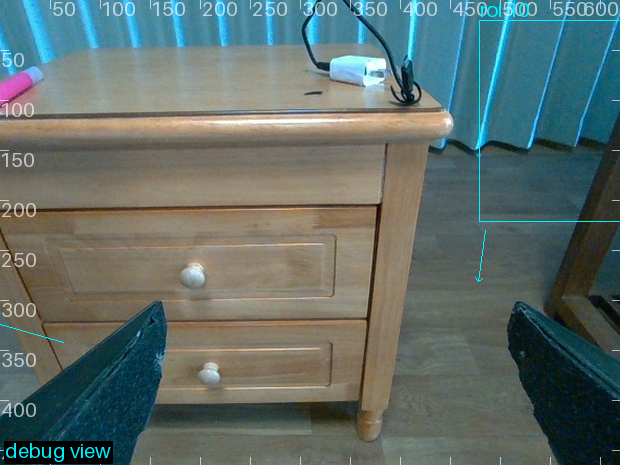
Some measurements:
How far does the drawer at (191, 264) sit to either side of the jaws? 11.7 cm to the left.
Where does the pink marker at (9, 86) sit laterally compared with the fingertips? 28.8 cm to the left.
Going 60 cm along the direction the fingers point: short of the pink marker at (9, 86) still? Nope.
